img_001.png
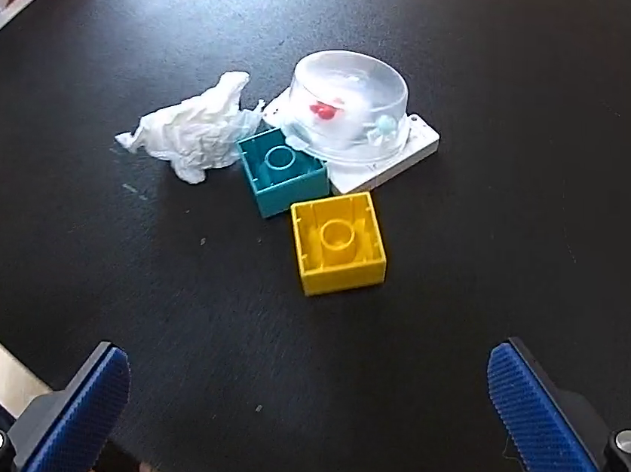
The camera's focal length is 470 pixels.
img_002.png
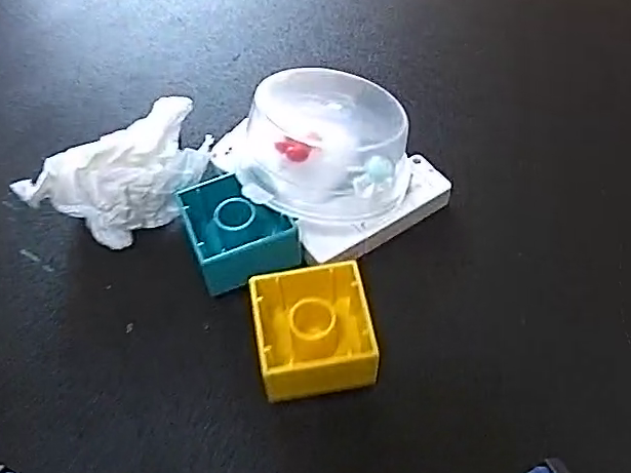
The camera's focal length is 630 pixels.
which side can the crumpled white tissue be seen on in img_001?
left

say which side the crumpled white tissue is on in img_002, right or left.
left

